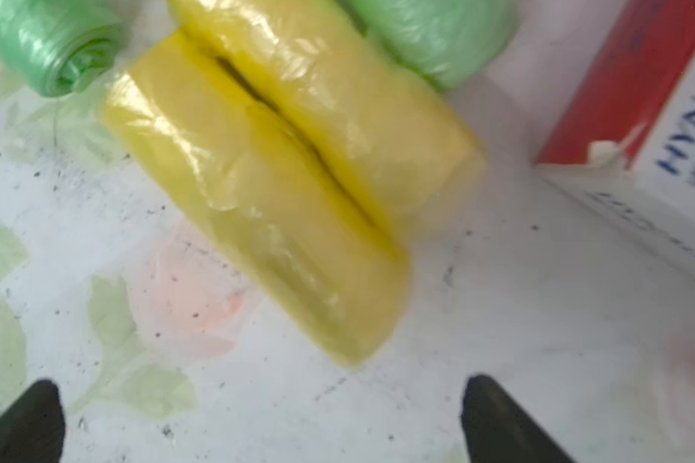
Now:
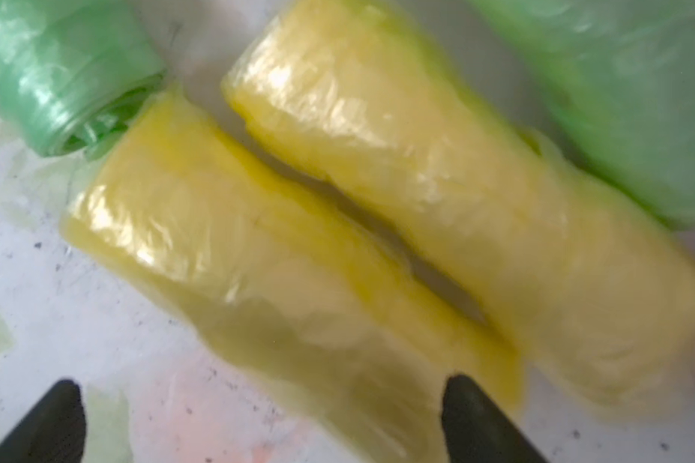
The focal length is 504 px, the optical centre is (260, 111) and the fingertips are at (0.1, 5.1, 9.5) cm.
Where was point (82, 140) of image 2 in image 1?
[66, 78]
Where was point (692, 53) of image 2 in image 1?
out of view
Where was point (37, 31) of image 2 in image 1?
out of view
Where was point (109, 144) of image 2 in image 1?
[92, 76]
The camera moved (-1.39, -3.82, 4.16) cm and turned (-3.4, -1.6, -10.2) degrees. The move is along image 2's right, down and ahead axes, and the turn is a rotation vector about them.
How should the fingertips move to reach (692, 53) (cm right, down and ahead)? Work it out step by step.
Match in image 1: out of view, so can't triangulate
Depth by eye ≈ 9.1 cm
Right of the camera = (x − centre x) × depth ÷ focal length = (692 − 260) × 9.1 ÷ 504 = 7.8 cm
Down from the camera = (y − centre y) × depth ÷ focal length = (53 − 111) × 9.1 ÷ 504 = -1.0 cm
Offset = (right, down, depth) − fingertips = (7.8, -1.0, 9.1) − (0.1, 5.1, 9.5) = (7.7, -6.1, -0.4) cm
Would closing now pinch that exact spot? no
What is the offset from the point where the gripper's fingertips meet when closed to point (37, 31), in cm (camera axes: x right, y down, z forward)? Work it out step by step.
Match in image 1: out of view, so can't triangulate
Depth by eye ≈ 10.2 cm
Right of the camera = (x − centre x) × depth ÷ focal length = (37 − 260) × 10.2 ÷ 504 = -4.5 cm
Down from the camera = (y − centre y) × depth ÷ focal length = (31 − 111) × 10.2 ÷ 504 = -1.6 cm
Offset = (right, down, depth) − fingertips = (-4.5, -1.6, 10.2) − (0.1, 5.1, 9.5) = (-4.6, -6.7, 0.7) cm
Would closing now pinch that exact spot? no
